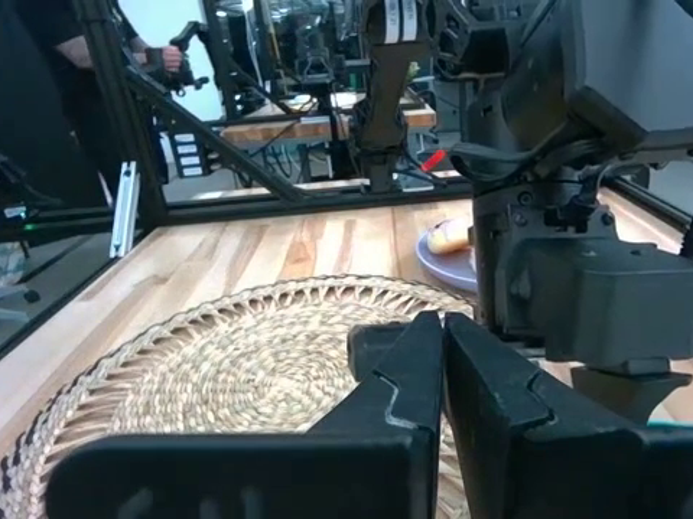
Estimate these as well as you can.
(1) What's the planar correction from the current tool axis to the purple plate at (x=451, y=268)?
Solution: Shift 3.6 centimetres right and 12.8 centimetres down.
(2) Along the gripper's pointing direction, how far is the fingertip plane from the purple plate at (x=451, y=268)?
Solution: 37.1 centimetres more.
